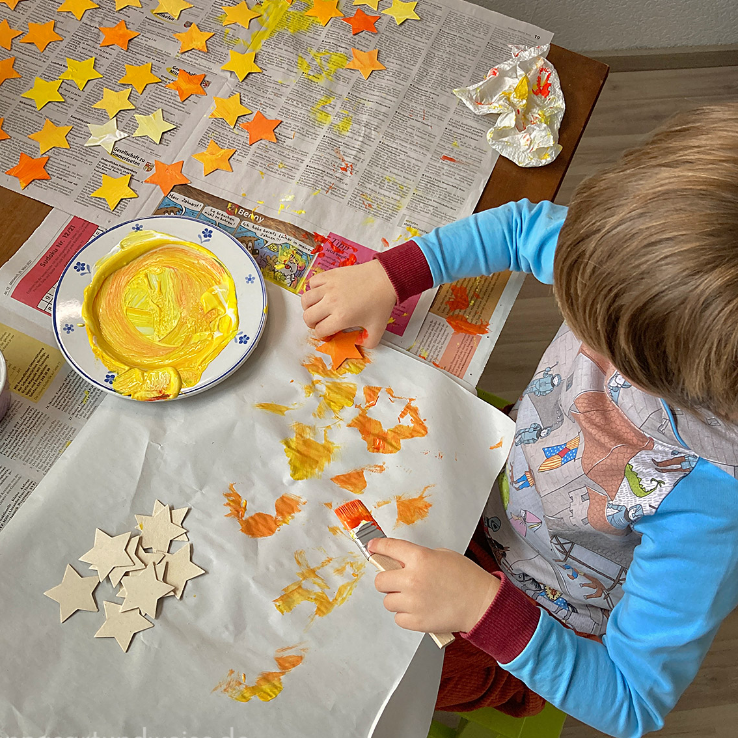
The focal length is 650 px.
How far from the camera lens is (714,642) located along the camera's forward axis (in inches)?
46.4

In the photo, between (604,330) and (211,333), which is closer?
(604,330)

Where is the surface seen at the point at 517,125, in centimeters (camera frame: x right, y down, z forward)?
(17, -28, 75)

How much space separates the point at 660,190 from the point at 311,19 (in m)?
0.58

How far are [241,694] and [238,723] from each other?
2cm

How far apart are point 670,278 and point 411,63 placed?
1.74 ft

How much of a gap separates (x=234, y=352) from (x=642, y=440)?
389 millimetres

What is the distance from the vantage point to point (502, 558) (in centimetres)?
77

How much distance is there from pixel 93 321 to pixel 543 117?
548 millimetres

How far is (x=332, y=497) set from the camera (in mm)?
619

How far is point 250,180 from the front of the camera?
74 cm

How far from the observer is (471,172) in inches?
29.6

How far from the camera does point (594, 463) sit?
1.99 feet

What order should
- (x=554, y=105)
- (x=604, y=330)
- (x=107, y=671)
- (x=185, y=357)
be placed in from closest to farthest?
(x=604, y=330) < (x=107, y=671) < (x=185, y=357) < (x=554, y=105)

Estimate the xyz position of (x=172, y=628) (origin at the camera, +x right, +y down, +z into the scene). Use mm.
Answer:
(-171, 227, 563)

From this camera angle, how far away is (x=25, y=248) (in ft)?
2.26

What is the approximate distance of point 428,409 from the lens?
65cm

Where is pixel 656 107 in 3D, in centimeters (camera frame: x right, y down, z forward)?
(74, -67, 167)

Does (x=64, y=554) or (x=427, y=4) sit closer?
(x=64, y=554)

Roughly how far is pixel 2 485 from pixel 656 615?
594 millimetres

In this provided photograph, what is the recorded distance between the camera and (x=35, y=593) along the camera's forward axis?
1.83 ft

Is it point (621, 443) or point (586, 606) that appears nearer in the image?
point (621, 443)

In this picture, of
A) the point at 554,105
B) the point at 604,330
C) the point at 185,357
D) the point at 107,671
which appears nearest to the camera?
the point at 604,330
